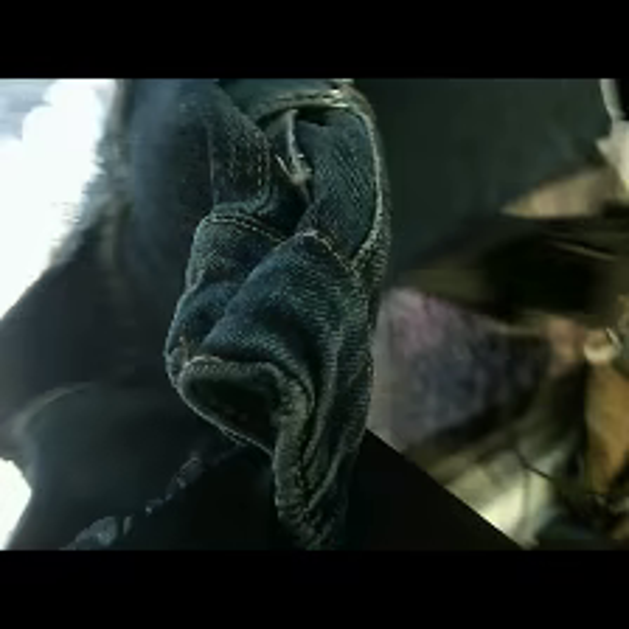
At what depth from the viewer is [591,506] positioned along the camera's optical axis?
93.6cm

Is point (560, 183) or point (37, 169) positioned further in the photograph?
point (560, 183)

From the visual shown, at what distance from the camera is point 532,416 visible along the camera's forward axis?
3.013 ft

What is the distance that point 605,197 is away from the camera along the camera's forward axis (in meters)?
1.014

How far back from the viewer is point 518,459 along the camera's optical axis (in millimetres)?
900

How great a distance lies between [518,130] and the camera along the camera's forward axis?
770 mm

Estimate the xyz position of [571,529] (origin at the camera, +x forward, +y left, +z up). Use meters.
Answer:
(0.906, -0.371, -0.274)

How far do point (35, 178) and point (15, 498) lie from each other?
213 millimetres

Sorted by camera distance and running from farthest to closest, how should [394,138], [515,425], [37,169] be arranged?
[515,425]
[394,138]
[37,169]

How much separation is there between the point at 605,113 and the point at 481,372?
0.432m

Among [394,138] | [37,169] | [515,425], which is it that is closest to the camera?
[37,169]

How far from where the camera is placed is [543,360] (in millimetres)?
934

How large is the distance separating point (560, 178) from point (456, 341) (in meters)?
0.302

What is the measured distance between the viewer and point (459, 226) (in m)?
0.709

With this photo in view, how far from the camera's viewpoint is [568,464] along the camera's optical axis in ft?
3.245

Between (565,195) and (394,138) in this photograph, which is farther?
(565,195)

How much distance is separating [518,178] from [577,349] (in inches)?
13.28

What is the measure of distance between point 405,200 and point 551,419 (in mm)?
475

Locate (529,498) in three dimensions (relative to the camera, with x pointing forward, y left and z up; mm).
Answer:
(926, -321, -237)

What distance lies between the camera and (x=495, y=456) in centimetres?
86.7

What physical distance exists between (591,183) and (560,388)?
0.300m

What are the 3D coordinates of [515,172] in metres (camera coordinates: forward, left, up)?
(0.776, -0.253, 0.177)
